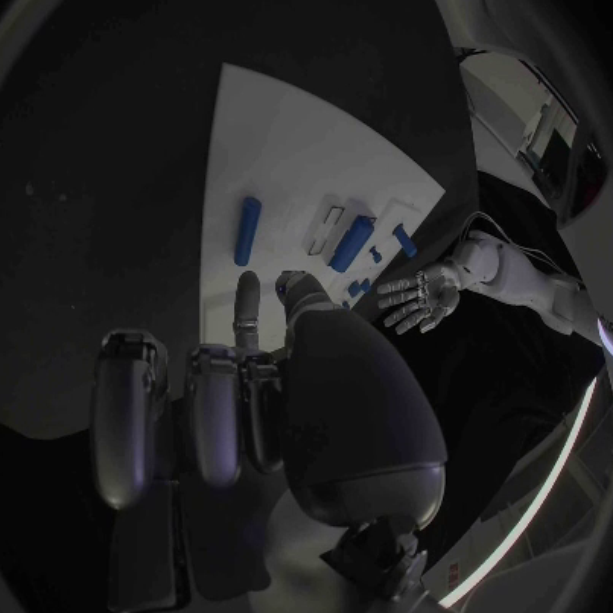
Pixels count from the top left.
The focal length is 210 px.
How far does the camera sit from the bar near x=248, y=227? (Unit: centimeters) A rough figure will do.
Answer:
Maybe 14cm.
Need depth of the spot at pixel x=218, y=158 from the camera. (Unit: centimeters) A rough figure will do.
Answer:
Close to 11cm.
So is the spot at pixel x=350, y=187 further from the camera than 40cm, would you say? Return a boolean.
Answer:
false
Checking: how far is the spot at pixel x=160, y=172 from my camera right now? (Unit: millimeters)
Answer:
I'd say 94mm.
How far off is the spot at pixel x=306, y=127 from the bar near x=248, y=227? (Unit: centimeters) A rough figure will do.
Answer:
About 7cm.
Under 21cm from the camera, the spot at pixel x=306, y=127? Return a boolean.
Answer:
true
